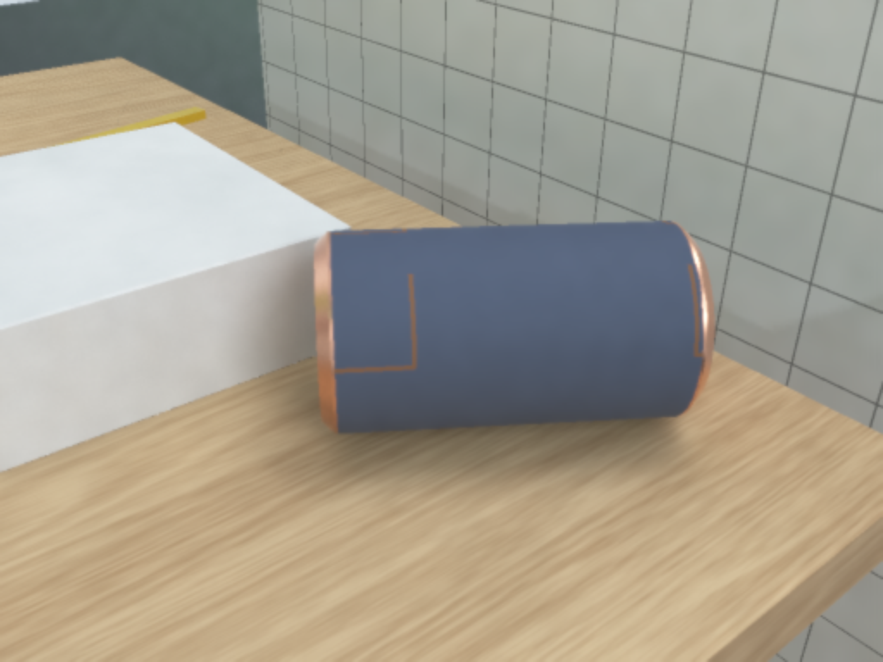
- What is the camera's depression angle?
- 30 deg.
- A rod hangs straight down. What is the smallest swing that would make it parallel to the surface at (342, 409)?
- 16 deg.
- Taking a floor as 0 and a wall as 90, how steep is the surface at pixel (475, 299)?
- 45 deg.
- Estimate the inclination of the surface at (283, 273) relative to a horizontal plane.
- 90 deg.
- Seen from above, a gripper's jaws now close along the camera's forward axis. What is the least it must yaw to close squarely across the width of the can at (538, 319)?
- 6 deg.
